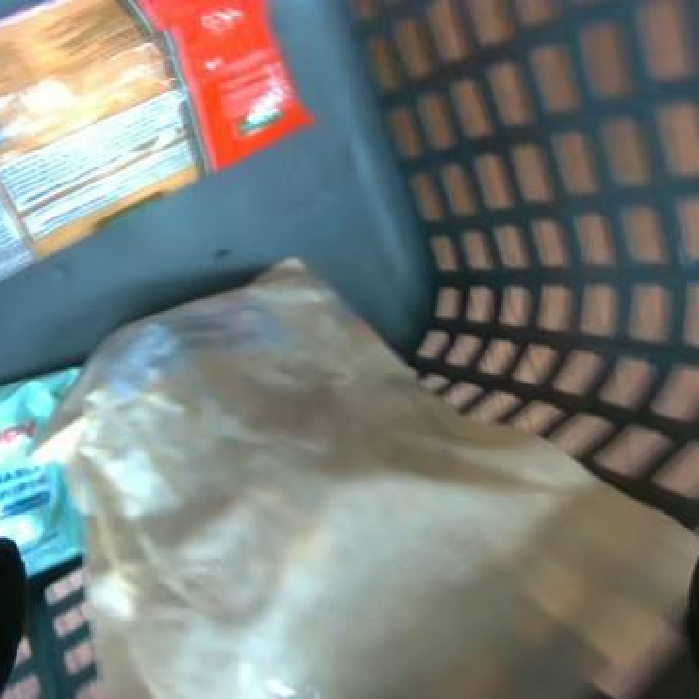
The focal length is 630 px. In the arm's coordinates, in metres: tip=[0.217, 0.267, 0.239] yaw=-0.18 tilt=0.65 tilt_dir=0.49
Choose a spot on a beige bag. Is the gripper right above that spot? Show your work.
Beige bag: at (356, 546)
Spot straight below the gripper: (125, 415)
Gap right in the picture: about 0.048 m
Gap up in the picture: about -0.029 m
Picture right, in the arm's axes = (cos(yaw), sin(yaw)) = (cos(-0.18), sin(-0.18)) = (0.984, -0.179)
Picture up, in the arm's axes = (-sin(yaw), cos(yaw)) = (0.179, 0.984)
Move = gap right * picture right + gap up * picture up = 0.048 * (0.984, -0.179) + (-0.029) * (0.179, 0.984) = (0.042, -0.037) m
New position = tip + move = (0.217, 0.267) + (0.042, -0.037) = (0.259, 0.230) m
Distance to move = sqrt(0.042^2 + (-0.037)^2) = 0.056 m
Lined up (within 0.02 m)? 0.056 >= 0.02, so no
